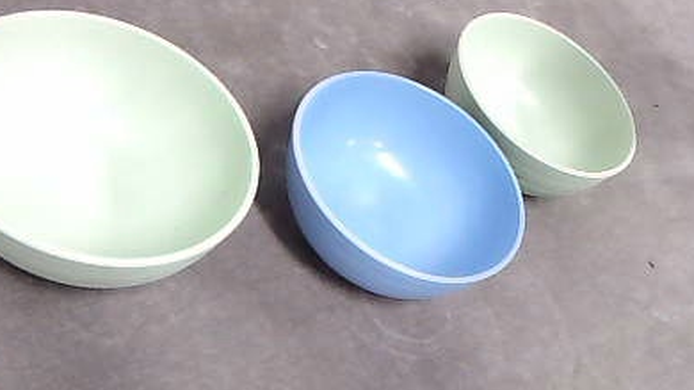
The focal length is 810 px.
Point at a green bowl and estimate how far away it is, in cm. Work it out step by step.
Position in the image: (541, 95)
Opposite edges: (475, 18), (602, 178)
Apparent span = sqrt((602 - 475)^2 + (178 - 18)^2) = 204 px
Physical span ≈ 13.3 cm
Distance = focal length * physical span / apparent span = 810 * 13.3 / 204 = 52.8 cm
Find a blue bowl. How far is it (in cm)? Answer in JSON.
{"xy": [403, 191], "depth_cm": 47.6}
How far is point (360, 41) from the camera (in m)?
0.55
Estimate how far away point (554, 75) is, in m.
0.57
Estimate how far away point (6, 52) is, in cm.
35.6
